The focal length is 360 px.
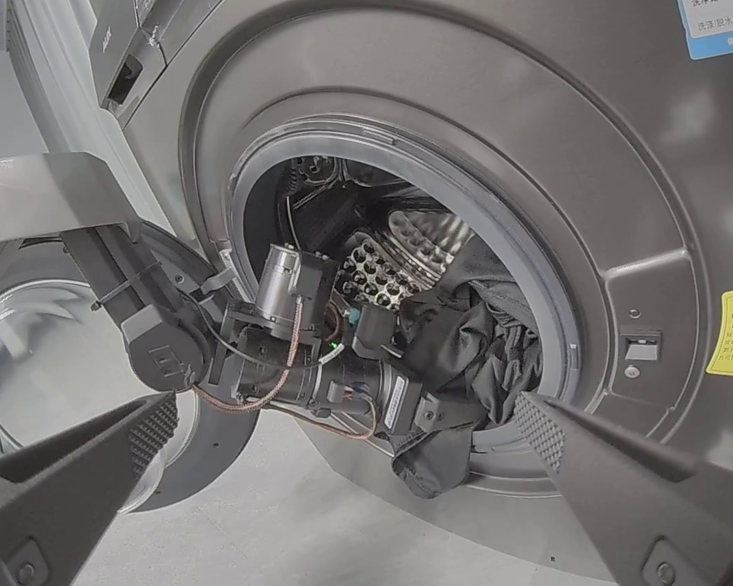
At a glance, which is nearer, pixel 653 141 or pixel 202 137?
pixel 653 141

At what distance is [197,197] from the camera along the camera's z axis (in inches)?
13.85

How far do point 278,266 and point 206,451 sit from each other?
33.8 centimetres

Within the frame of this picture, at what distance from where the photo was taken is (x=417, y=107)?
0.520 feet

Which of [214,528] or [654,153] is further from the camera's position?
[214,528]

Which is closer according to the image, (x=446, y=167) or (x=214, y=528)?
(x=446, y=167)

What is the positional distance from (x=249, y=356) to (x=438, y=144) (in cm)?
18.8

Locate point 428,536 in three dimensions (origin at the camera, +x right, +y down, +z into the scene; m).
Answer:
(0.105, 0.404, 0.556)

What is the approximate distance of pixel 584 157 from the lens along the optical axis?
0.129m

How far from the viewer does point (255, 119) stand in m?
0.230

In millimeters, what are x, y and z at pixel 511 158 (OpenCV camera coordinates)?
(66, -58, 150)

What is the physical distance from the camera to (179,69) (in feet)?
0.731

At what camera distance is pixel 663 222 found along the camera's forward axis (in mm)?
124

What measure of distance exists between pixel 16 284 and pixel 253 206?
29.4cm

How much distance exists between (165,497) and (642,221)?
601mm

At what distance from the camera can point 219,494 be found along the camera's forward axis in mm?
767

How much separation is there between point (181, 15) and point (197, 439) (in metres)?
0.470

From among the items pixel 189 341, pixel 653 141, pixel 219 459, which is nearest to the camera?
pixel 653 141

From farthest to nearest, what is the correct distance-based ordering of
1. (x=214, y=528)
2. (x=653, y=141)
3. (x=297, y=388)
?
(x=214, y=528), (x=297, y=388), (x=653, y=141)

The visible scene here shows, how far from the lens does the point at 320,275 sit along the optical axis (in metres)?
0.263

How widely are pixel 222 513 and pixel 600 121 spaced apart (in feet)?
2.987

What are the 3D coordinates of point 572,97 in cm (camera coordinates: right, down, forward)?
(8.0, -7.0, 11.4)

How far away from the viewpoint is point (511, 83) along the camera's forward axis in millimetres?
125
